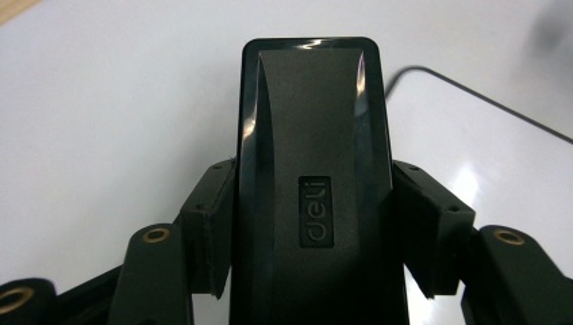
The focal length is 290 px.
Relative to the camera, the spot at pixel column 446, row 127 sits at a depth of 18.7 cm.
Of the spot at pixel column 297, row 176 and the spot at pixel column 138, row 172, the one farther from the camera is the spot at pixel column 138, row 172.
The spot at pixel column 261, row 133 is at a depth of 8.5 cm.
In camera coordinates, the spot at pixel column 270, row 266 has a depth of 7.3 cm.
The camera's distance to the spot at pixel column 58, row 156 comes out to 16.9 cm.
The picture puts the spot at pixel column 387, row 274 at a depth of 7.2 cm.
